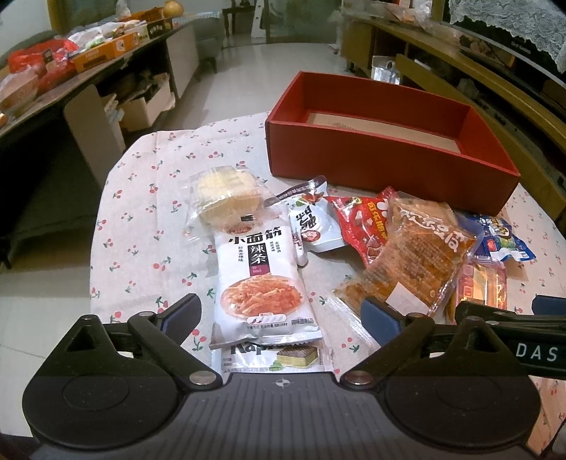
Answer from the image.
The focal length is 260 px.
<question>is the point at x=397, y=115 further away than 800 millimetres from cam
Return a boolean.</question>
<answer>false</answer>
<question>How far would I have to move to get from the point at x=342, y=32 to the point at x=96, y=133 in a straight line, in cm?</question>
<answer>152 centimetres</answer>
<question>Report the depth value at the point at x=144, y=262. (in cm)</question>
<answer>22 centimetres</answer>
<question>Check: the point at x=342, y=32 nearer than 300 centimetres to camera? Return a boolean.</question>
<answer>true</answer>
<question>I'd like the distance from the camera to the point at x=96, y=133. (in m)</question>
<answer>0.37 metres</answer>
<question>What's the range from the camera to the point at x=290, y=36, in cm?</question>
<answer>204 centimetres</answer>
